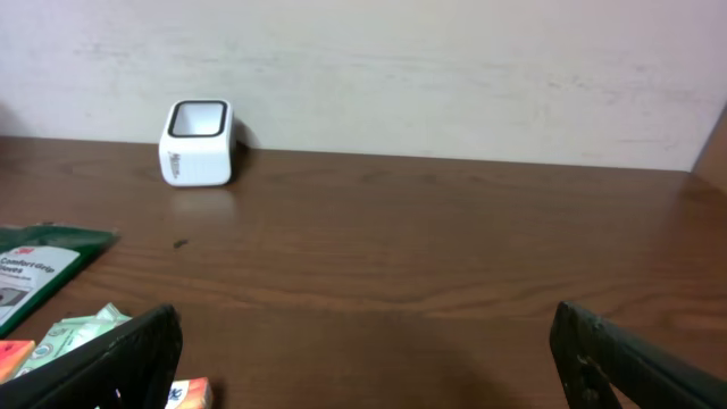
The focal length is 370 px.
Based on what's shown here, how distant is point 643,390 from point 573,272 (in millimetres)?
364

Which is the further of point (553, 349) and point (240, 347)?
point (240, 347)

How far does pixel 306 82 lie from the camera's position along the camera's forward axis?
0.561 m

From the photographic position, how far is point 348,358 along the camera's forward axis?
282 millimetres

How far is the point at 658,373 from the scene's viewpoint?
0.062 metres

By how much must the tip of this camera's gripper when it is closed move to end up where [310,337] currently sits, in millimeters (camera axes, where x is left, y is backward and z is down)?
(40, -202, 74)

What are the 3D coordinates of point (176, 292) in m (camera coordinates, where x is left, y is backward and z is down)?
(0.166, -0.332, 0.081)

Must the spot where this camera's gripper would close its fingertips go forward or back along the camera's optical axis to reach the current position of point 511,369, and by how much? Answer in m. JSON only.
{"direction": "forward", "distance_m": 0.185}

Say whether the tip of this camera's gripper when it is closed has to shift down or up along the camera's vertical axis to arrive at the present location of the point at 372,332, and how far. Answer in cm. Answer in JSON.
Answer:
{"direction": "down", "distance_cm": 7.2}

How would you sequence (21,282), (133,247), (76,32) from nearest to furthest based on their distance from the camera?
(21,282), (133,247), (76,32)

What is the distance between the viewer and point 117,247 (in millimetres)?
383

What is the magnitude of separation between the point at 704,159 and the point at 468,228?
0.472 metres

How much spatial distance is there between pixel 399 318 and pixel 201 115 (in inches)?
15.58

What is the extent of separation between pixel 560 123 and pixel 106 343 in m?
0.649

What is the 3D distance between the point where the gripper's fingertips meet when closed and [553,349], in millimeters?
51

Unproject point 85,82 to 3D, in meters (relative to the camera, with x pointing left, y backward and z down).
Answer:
(0.428, -0.569, -0.188)

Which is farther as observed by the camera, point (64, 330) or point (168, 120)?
point (168, 120)

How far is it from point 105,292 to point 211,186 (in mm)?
205

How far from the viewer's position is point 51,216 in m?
0.423

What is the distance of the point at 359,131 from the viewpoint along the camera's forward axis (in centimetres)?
59.9

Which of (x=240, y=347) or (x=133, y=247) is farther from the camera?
(x=133, y=247)

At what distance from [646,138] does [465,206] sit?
35.8 cm

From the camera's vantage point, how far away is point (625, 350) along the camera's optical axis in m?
0.069

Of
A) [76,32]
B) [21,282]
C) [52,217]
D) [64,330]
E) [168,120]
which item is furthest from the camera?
[76,32]

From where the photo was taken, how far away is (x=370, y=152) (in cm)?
61.9

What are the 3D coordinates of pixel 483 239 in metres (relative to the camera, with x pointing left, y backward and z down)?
(-0.143, -0.427, 0.042)

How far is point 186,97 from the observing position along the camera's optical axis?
57.7cm
